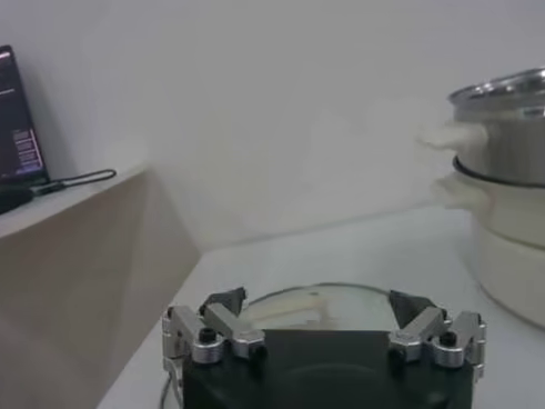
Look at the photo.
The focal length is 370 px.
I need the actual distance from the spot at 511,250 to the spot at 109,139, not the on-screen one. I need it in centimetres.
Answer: 69.0 cm.
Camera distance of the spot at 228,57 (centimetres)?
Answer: 65.4 cm.
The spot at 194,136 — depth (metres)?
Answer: 0.699 m.
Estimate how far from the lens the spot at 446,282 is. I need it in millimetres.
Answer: 413 mm.
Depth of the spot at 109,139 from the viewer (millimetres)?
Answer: 727 mm.
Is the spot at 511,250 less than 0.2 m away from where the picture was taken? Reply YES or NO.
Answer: NO.
